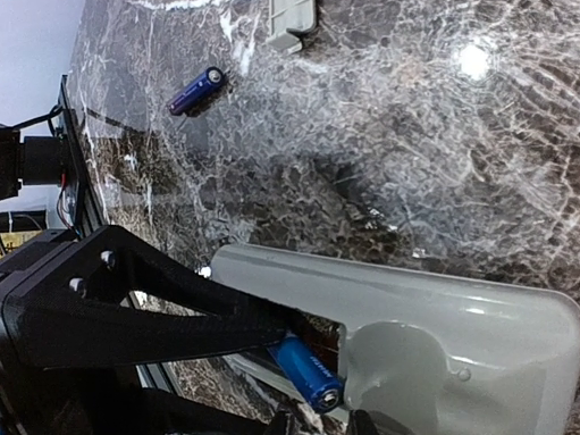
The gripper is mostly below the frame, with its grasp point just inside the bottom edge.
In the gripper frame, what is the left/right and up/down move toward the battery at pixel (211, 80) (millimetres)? 50 millimetres to the left and 78 millimetres up
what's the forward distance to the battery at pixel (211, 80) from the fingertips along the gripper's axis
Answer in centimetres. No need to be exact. about 11 centimetres
